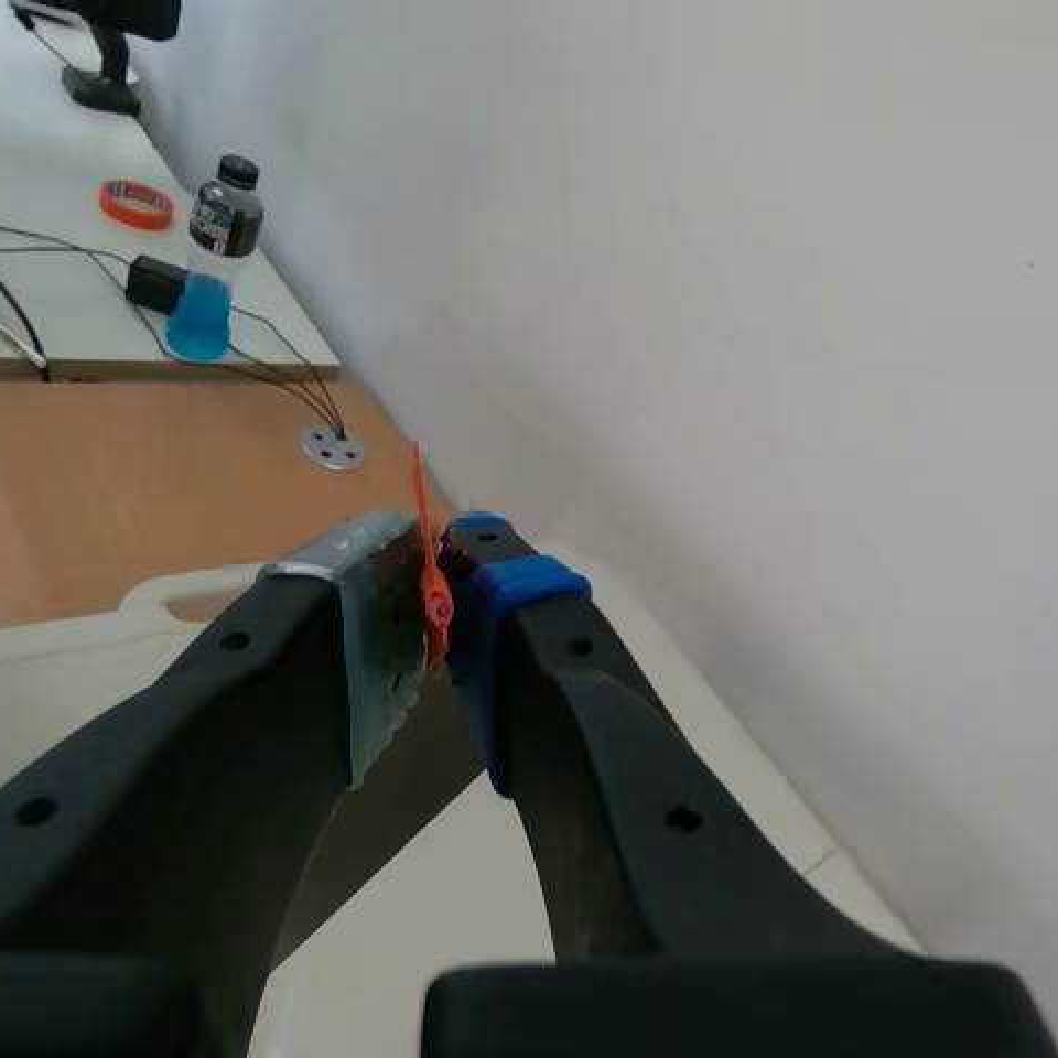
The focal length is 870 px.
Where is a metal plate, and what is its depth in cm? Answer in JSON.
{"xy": [336, 452], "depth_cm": 98.0}
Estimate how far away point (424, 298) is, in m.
0.982
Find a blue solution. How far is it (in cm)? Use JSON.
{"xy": [199, 325], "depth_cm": 95.6}
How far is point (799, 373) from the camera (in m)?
0.669
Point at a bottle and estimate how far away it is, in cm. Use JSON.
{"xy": [228, 214], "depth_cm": 86.2}
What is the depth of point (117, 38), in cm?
132.0
